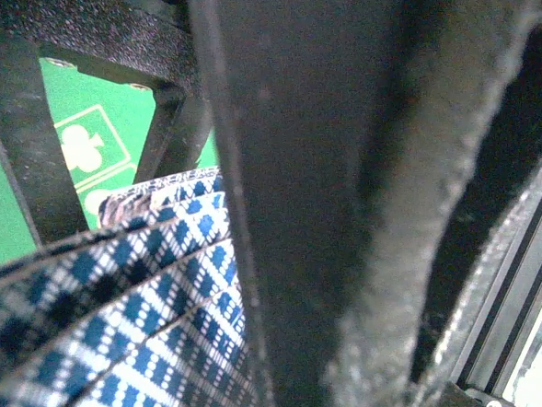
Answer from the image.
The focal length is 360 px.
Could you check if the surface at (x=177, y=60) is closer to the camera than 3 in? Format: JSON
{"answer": false}

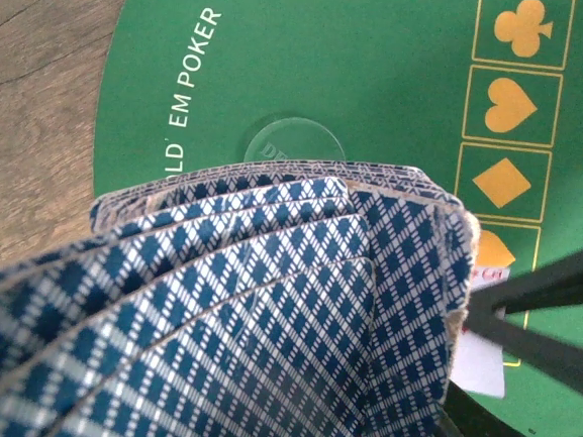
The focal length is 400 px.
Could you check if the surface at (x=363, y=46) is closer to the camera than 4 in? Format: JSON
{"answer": false}

